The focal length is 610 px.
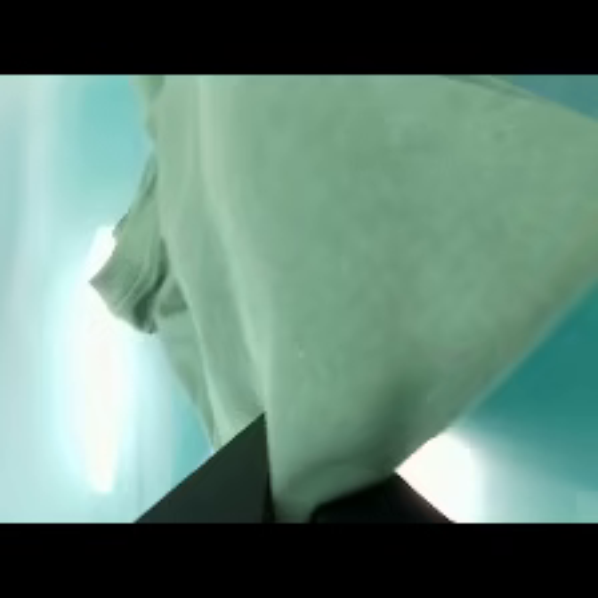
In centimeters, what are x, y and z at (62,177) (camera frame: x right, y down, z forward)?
(-12.3, -9.7, 38.2)

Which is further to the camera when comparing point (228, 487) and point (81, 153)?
point (81, 153)

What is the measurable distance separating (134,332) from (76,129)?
130 millimetres

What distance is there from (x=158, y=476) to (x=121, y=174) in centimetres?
17.6

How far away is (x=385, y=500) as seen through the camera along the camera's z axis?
0.111m

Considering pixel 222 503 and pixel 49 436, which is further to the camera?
pixel 49 436

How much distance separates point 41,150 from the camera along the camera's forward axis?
39.2cm

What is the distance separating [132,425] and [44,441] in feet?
0.288

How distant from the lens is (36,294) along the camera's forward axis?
1.336 ft

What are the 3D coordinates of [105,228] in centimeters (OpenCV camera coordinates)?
(-9.2, -6.2, 36.4)

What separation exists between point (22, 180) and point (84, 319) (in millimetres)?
105

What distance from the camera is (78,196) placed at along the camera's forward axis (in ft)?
1.229

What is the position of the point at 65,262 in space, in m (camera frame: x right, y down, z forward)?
(-0.123, -0.044, 0.388)

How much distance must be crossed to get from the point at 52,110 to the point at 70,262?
0.096 meters

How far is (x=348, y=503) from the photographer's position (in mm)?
112

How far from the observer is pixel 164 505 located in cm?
11.0

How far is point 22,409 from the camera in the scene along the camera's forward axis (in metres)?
0.425

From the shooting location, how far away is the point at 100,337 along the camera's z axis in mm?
376

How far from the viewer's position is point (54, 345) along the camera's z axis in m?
0.401

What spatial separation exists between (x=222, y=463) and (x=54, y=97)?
0.328 metres

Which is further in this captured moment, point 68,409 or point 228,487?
point 68,409
